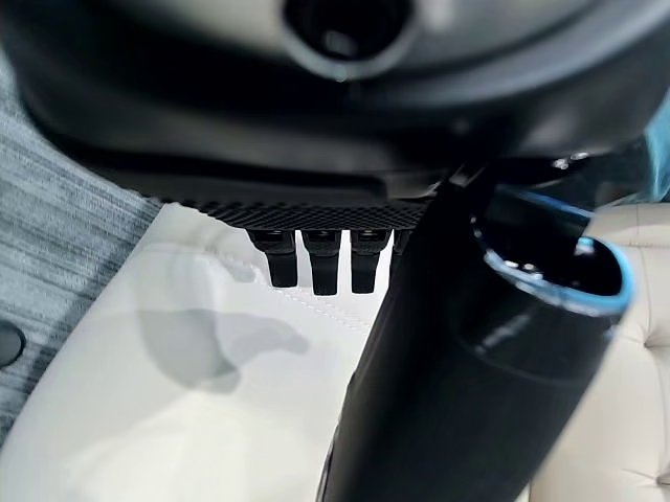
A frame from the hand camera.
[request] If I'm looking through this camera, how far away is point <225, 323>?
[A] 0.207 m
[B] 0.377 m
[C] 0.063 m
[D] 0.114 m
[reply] [A] 0.207 m
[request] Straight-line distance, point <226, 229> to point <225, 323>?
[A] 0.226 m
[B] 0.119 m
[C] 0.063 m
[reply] [C] 0.063 m
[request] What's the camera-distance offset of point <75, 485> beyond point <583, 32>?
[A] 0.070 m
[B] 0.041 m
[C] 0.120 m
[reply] [C] 0.120 m
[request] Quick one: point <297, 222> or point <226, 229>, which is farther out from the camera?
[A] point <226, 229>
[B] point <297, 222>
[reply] [A] point <226, 229>
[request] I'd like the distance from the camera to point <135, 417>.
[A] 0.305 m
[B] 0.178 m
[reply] [B] 0.178 m
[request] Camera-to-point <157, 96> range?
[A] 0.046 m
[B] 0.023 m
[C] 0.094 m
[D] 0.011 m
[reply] [A] 0.046 m
